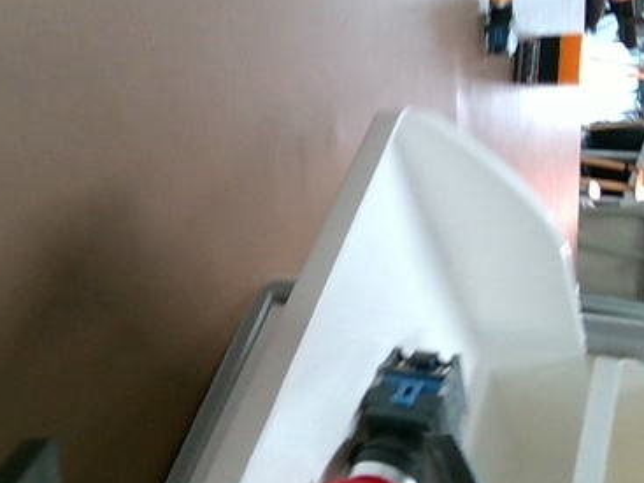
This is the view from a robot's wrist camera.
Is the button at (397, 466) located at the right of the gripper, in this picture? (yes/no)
yes
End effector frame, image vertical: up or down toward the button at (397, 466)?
down
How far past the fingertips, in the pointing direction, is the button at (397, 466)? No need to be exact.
71 millimetres
